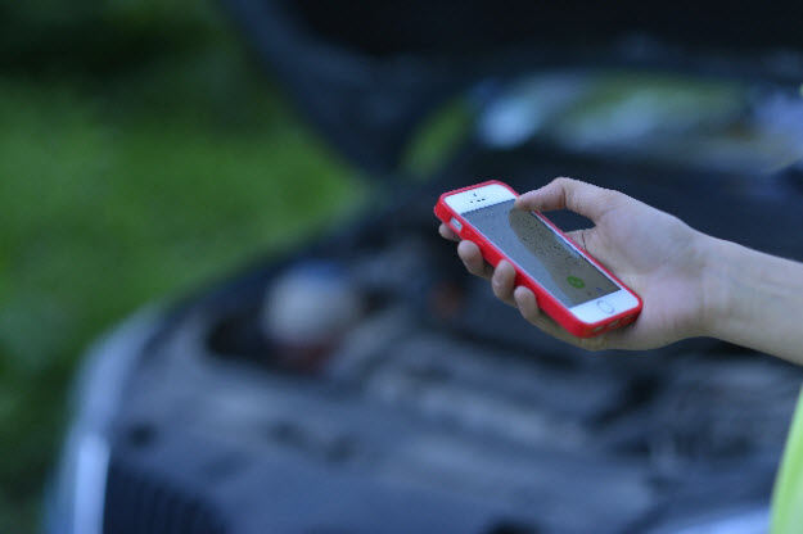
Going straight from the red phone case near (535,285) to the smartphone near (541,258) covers 0.02 m.
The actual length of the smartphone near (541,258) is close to 0.11 m.
